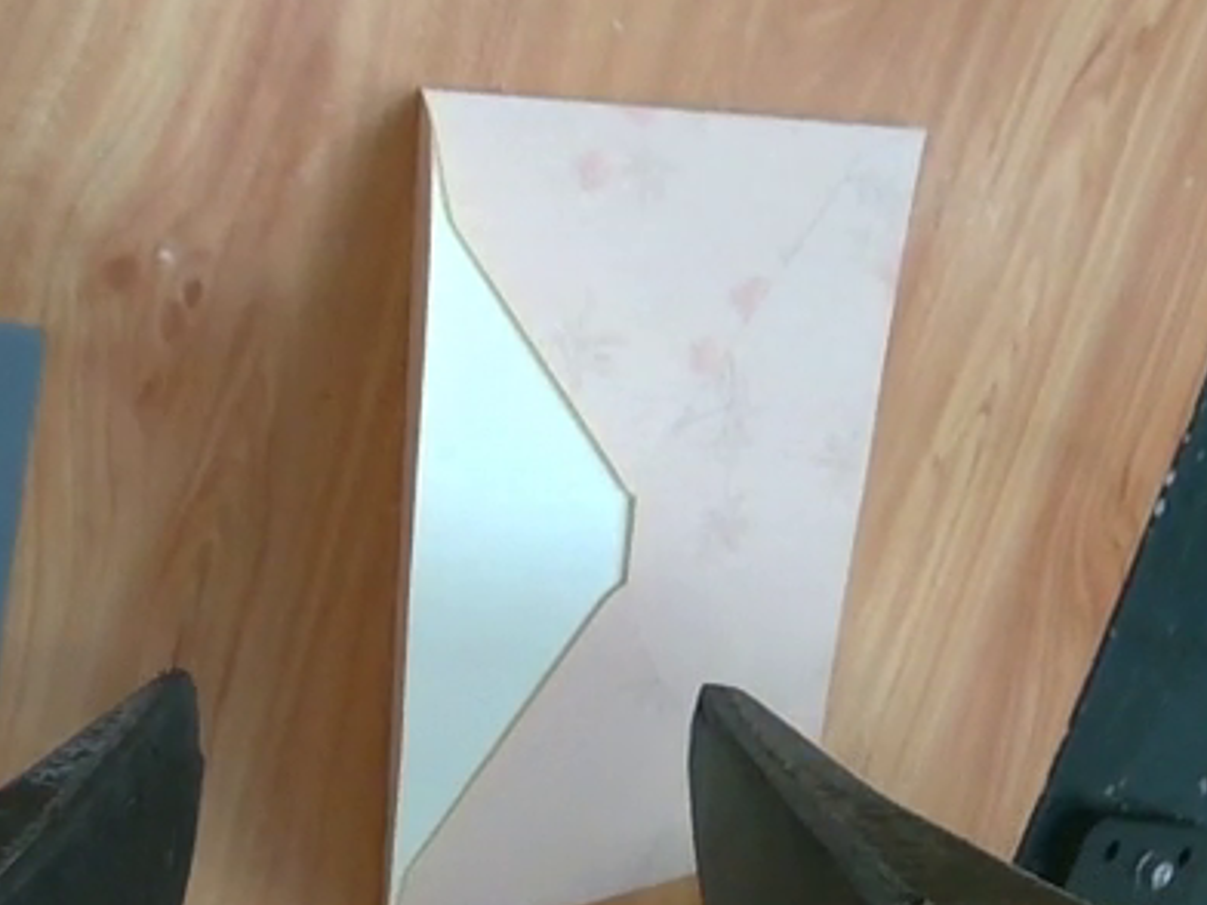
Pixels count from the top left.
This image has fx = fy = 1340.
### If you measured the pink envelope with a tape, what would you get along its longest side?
16.1 cm

